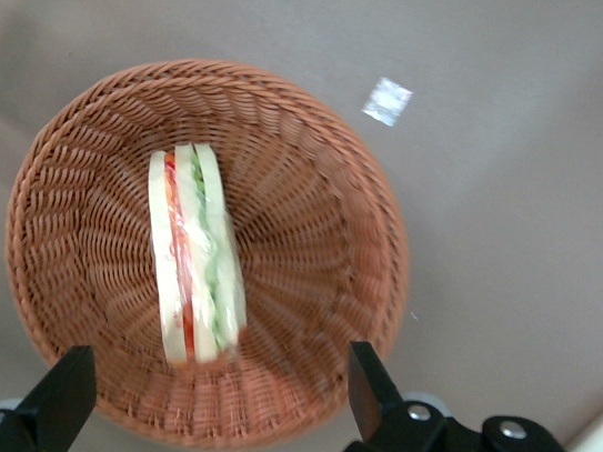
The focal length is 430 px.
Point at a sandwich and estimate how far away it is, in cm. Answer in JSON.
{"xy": [199, 279], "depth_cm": 25.0}
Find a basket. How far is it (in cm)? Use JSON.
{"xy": [322, 251], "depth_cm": 33.6}
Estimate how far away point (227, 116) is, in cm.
31.8
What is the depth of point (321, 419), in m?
0.319
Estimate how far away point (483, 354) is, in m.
0.350
